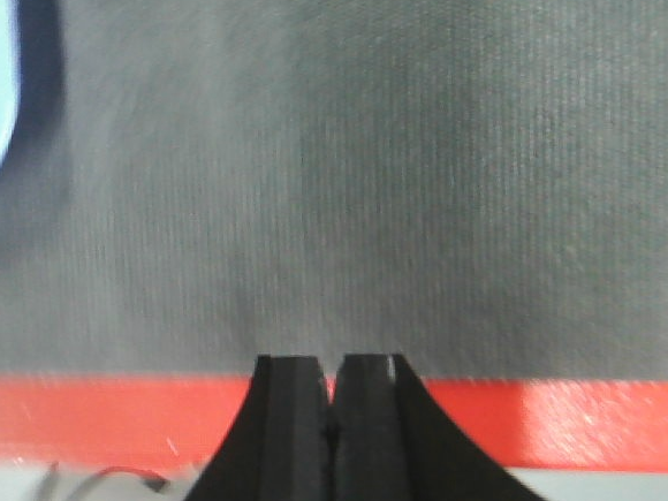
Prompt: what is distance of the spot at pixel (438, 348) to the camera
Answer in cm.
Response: roughly 18.0 centimetres

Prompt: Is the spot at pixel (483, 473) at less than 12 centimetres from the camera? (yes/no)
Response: yes

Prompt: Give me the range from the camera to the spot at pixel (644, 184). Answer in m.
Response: roughly 0.176 metres

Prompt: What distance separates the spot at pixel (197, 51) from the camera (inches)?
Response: roughly 7.4 inches

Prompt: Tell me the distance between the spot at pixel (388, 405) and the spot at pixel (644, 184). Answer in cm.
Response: roughly 12.9 centimetres

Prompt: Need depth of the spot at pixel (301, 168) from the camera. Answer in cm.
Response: roughly 18.9 centimetres

